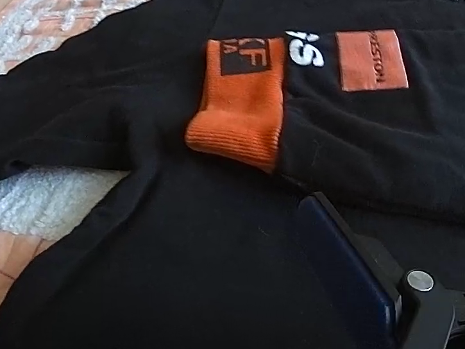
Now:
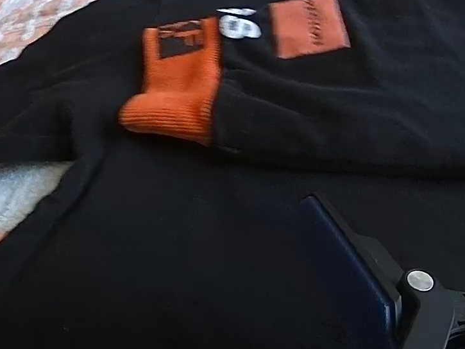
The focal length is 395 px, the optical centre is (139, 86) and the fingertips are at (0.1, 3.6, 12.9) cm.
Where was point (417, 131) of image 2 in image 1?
out of view
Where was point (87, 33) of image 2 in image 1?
[138, 34]
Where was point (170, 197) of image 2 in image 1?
[231, 223]
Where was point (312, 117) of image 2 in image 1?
[375, 157]
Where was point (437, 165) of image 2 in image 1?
out of view
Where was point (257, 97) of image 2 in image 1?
[324, 130]
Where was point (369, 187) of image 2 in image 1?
[421, 231]
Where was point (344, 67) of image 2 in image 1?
[404, 108]
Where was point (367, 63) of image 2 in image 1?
[426, 108]
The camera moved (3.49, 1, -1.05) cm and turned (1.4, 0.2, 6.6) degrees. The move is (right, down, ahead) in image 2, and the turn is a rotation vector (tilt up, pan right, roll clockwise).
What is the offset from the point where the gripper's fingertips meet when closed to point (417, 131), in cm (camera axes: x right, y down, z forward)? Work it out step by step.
Same point in image 1: out of view, so can't triangulate
Depth by eye: about 14.4 cm
Right of the camera: about 12.5 cm
Down from the camera: about 2.0 cm
Offset = (right, down, depth) - fingertips = (12.5, 2.0, 14.4) - (0.1, 3.6, 12.9) = (12.4, -1.6, 1.5) cm
Between the fingers? no
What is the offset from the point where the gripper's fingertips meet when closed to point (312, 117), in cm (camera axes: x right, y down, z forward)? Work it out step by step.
Same point in image 1: (375, 157)
Lens distortion: too large to triangulate
Depth by eye: about 16.9 cm
Right of the camera: about 8.0 cm
Down from the camera: about 1.4 cm
Offset = (right, down, depth) - fingertips = (8.0, 1.4, 16.9) - (0.1, 3.6, 12.9) = (7.9, -2.2, 4.0) cm
Between the fingers? no
